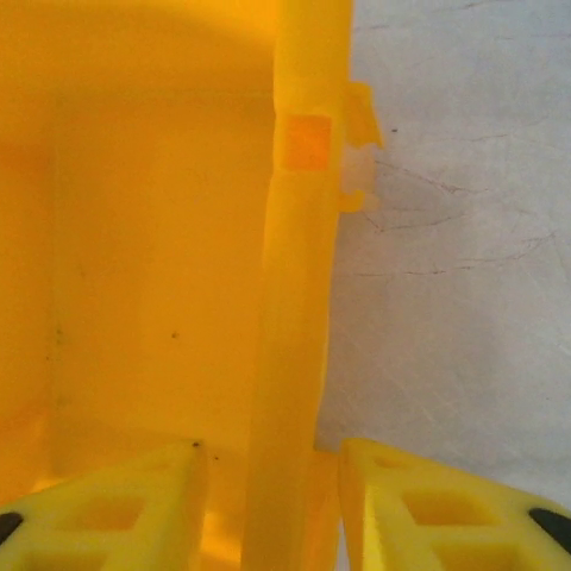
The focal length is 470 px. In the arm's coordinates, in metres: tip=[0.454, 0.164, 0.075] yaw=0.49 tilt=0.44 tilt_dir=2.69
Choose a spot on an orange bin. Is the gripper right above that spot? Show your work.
Orange bin: at (127, 237)
Where the gripper would land: (272, 463)
Offset right in the image ≈ -0.065 m
Offset up in the image ≈ 0.045 m
Image right, in the arm's axes = (cos(yaw), sin(yaw)) = (cos(0.49), sin(0.49)) = (0.882, 0.471)
Image up, in the arm's axes = (-sin(yaw), cos(yaw)) = (-0.471, 0.882)
Move = offset right × image right + offset up × image up = -0.065 × (0.882, 0.471) + 0.045 × (-0.471, 0.882) = (-0.079, 0.009) m
New position = tip + move = (0.454, 0.164) + (-0.079, 0.009) = (0.375, 0.173) m
Length of the move = √((-0.079)² + 0.009²) = 0.080 m
Lined up (within 0.02 m)? 0.080 ≥ 0.02, so no
